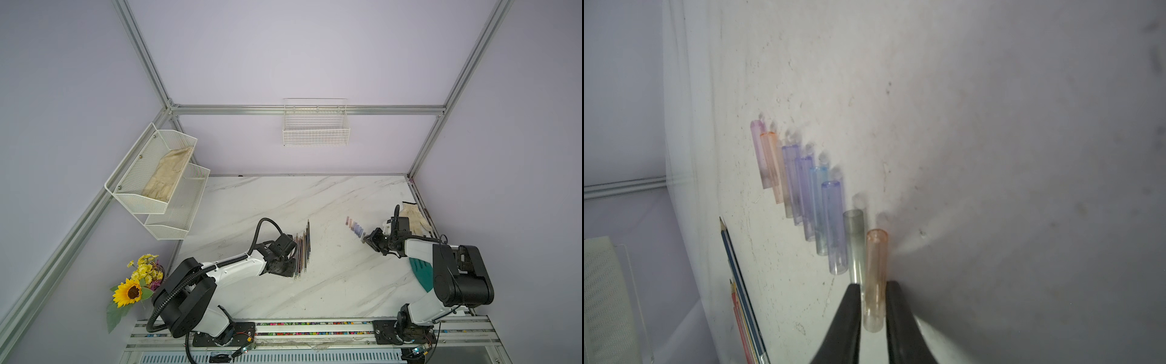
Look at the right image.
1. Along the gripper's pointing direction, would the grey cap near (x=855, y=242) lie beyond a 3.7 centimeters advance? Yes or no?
No
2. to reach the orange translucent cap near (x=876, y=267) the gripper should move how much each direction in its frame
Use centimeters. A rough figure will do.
0 centimeters right, 1 centimeter up and 0 centimeters forward to get there.
